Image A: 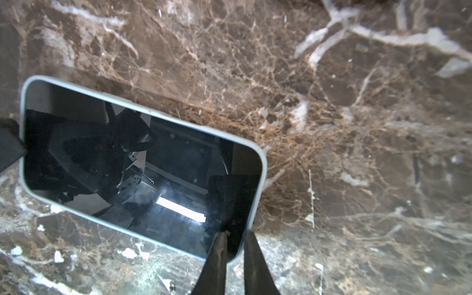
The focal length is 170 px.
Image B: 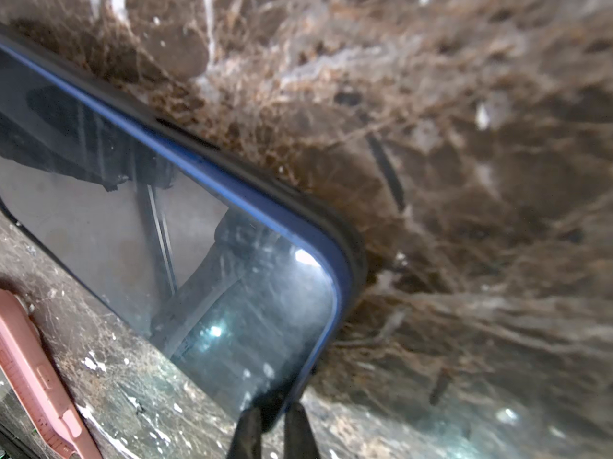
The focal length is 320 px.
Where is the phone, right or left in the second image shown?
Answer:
left
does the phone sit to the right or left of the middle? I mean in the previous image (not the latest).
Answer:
left
